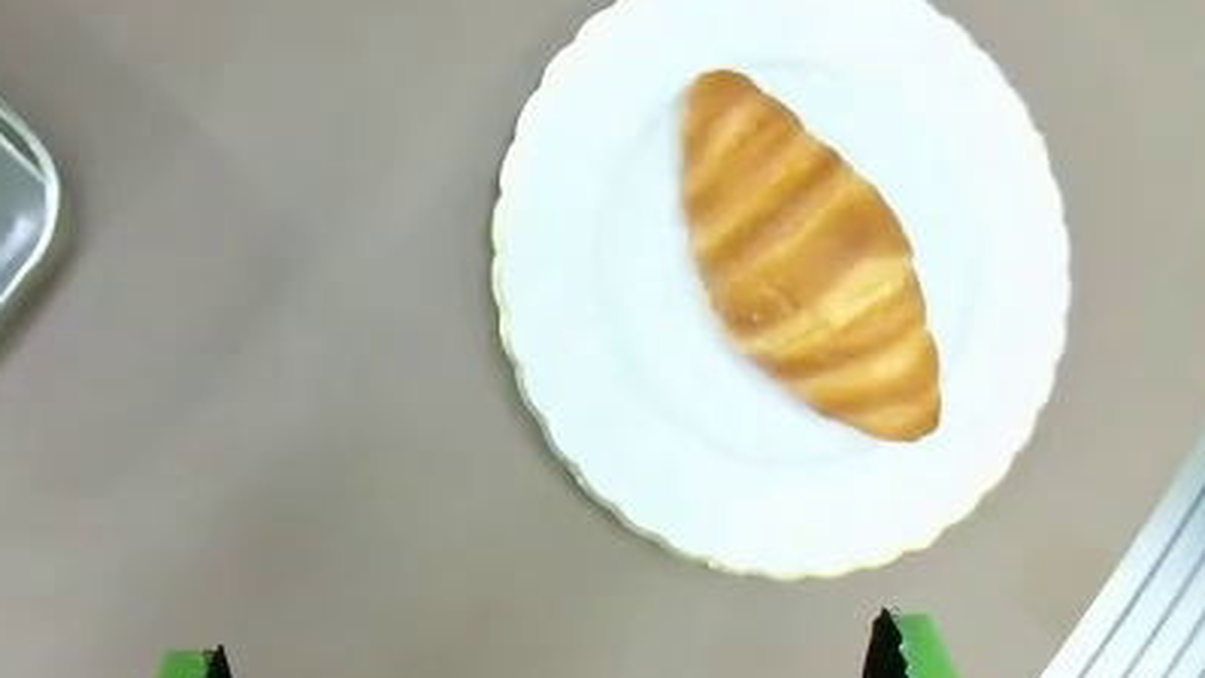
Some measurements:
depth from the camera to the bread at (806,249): 35.1 centimetres
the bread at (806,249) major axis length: 12.2 centimetres
